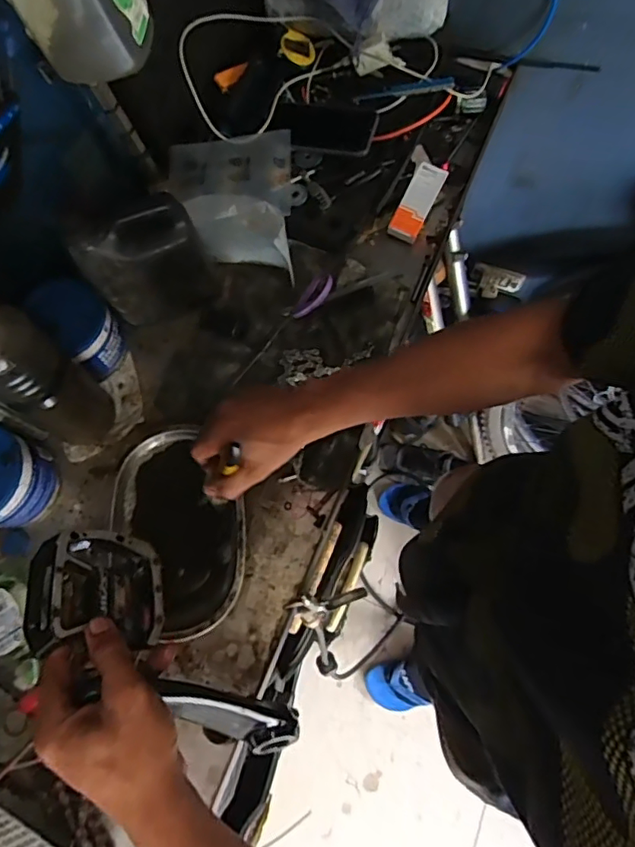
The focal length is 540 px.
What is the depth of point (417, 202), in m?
0.713
